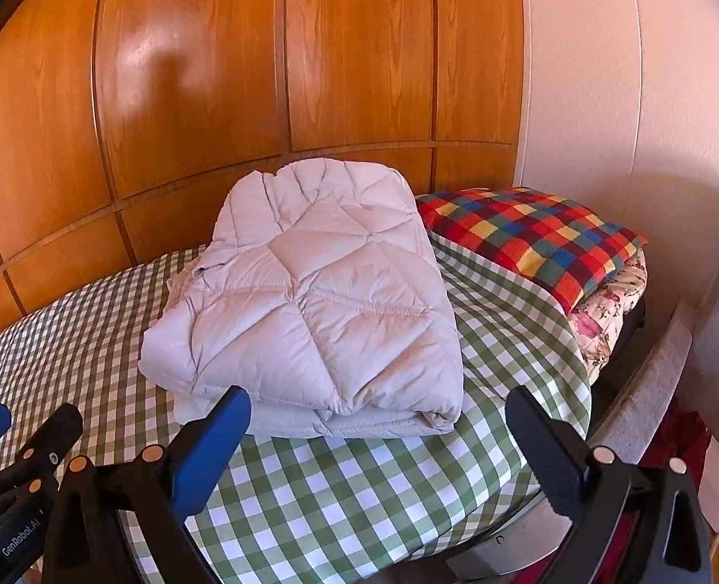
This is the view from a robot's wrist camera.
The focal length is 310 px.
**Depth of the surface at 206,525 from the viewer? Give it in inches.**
About 6.7 in.

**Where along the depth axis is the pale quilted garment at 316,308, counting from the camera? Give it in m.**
About 0.215 m from the camera.

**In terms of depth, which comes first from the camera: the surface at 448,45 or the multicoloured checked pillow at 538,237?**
The closer one is the multicoloured checked pillow at 538,237.

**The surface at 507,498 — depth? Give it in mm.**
Roughly 246 mm from the viewpoint.

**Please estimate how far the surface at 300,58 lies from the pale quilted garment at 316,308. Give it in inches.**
Around 23.1 in.

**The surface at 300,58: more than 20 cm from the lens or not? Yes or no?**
Yes.

